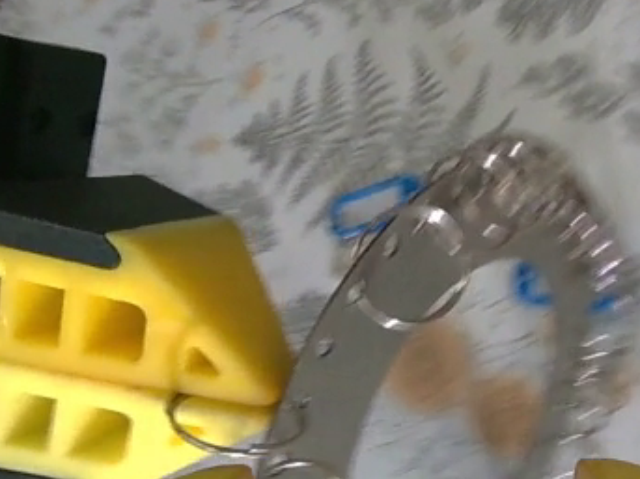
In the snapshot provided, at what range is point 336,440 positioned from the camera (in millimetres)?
130

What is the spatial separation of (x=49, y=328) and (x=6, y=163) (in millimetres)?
52

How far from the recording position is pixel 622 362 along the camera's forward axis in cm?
24.2

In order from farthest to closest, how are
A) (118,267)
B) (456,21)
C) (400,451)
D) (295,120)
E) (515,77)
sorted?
(295,120) > (456,21) > (515,77) > (400,451) > (118,267)

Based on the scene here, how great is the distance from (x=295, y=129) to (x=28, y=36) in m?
0.296

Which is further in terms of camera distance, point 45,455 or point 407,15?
point 407,15

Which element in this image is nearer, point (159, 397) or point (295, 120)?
point (159, 397)

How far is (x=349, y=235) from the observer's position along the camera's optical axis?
0.326m

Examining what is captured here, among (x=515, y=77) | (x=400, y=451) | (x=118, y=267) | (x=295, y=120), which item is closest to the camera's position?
(x=118, y=267)

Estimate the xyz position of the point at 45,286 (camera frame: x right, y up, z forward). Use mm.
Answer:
(-45, -8, 127)

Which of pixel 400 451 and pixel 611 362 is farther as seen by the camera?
pixel 400 451

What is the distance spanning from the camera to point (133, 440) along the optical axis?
12.9 cm

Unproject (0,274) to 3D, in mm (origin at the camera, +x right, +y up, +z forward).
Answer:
(-51, -6, 124)

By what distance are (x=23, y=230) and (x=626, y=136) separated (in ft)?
0.721

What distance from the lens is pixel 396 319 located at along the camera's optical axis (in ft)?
0.437

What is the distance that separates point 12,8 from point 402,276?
1.835 ft

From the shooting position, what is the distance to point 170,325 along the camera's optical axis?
0.124 meters

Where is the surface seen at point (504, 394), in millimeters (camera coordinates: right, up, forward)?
(68, -57, 264)

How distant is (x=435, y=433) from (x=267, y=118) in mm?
188

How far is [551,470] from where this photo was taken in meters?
0.245

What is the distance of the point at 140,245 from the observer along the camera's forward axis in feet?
0.400

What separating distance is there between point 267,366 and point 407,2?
0.873 ft

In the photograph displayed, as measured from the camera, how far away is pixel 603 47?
28.2 cm
